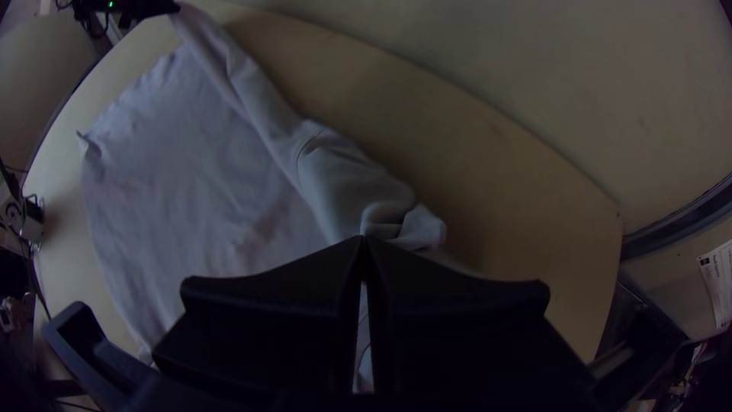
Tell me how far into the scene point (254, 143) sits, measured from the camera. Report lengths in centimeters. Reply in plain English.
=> The camera sees point (254, 143) at a depth of 28.5 centimeters.
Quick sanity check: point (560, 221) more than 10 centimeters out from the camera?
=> yes
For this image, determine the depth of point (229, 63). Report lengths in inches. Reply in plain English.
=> The distance from the camera to point (229, 63) is 11.4 inches.
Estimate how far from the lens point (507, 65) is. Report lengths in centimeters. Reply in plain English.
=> Looking through the camera, point (507, 65) is about 29.4 centimeters away.
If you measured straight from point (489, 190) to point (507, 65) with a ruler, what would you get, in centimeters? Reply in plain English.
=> The Euclidean distance from point (489, 190) to point (507, 65) measures 17.2 centimeters.
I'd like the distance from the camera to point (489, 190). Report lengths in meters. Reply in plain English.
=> Seen from the camera, point (489, 190) lies at a depth of 0.288 meters.
